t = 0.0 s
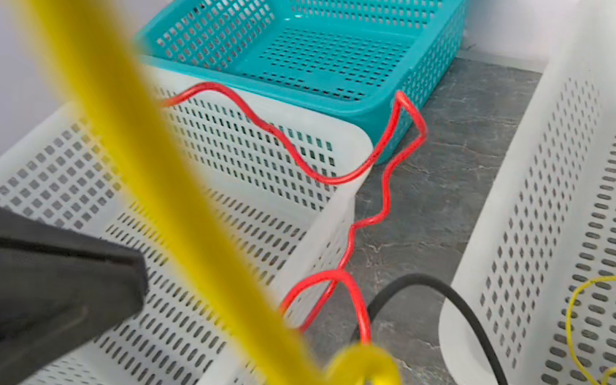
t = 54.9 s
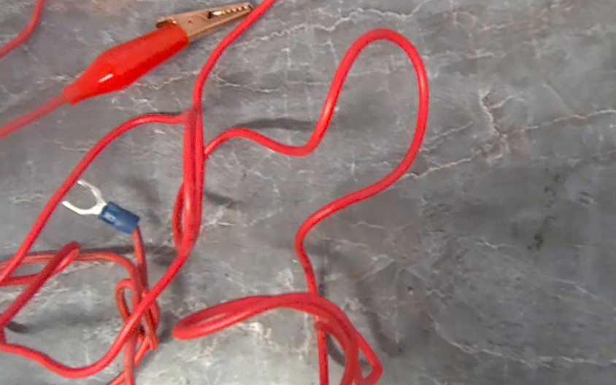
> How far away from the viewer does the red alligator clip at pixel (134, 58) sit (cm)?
17.4
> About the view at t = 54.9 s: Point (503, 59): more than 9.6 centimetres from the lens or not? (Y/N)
Y
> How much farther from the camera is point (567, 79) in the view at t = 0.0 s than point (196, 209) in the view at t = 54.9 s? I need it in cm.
17.5
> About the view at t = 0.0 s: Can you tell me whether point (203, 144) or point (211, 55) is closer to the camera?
point (203, 144)
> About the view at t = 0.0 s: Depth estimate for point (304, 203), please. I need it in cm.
45.8
